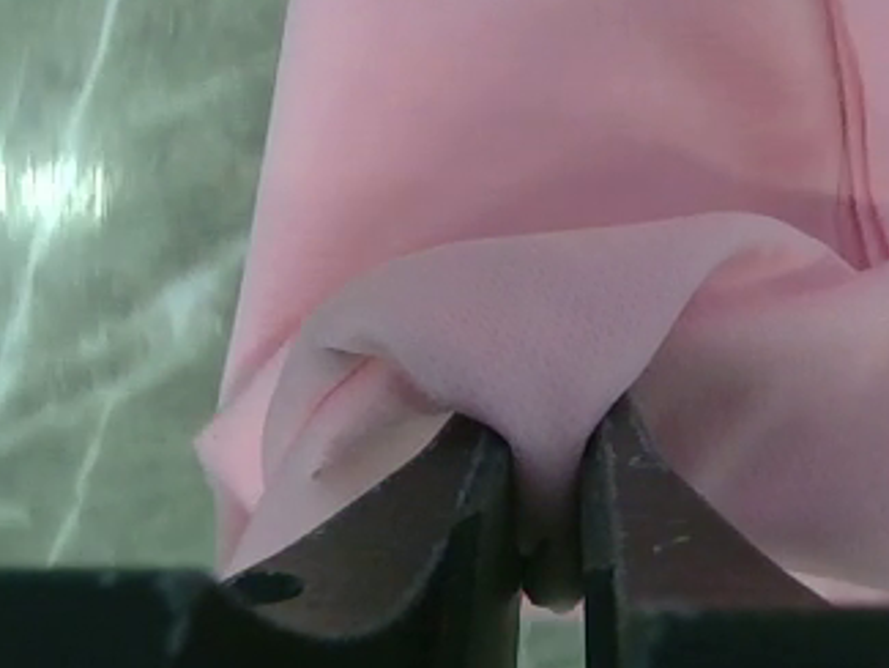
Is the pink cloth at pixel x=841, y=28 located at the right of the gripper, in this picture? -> yes
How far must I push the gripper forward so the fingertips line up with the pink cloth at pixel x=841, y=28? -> The pink cloth at pixel x=841, y=28: 8.9 centimeters.
